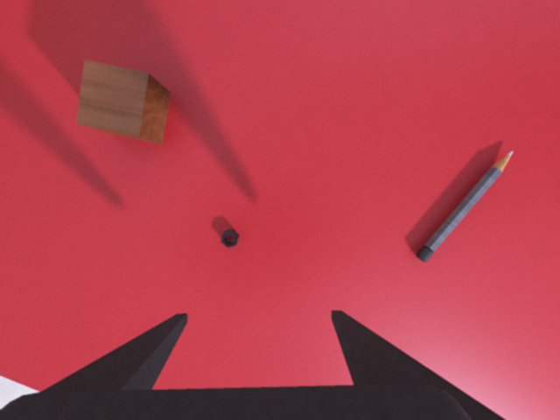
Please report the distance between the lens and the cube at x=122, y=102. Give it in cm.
14.3cm

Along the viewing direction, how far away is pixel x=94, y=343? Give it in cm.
18.5cm

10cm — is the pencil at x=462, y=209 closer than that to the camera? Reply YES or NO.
NO

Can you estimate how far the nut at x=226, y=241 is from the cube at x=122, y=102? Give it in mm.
91mm

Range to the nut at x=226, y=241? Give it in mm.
178mm

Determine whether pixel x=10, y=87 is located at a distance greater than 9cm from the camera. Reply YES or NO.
YES

